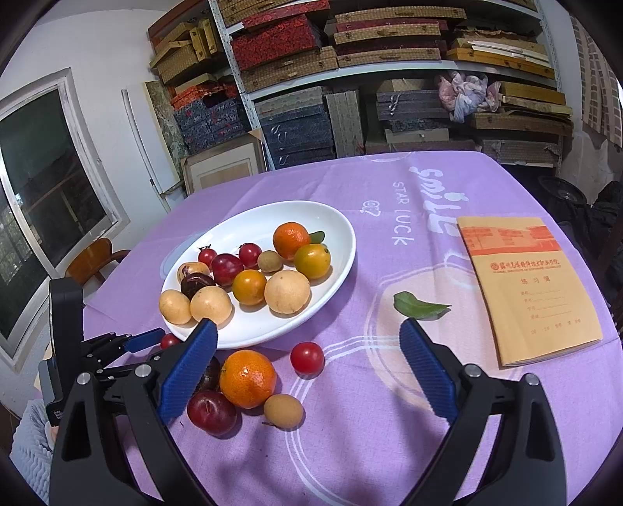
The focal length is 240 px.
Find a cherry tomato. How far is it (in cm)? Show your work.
Position in the image: (306, 357)
Edge pixels: (290, 358), (324, 358)
Apparent size = 324 − 290 = 34 px
Physical size ≈ 2.7 cm
Distance from the camera = focal length × physical size / apparent size = 240 × 2.7 / 34 = 19.1 cm
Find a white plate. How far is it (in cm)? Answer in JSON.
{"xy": [252, 327], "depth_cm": 23.1}
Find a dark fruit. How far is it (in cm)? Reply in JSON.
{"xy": [210, 412], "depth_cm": 14.1}
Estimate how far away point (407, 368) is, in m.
0.165
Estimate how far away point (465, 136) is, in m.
0.973
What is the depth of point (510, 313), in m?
0.157
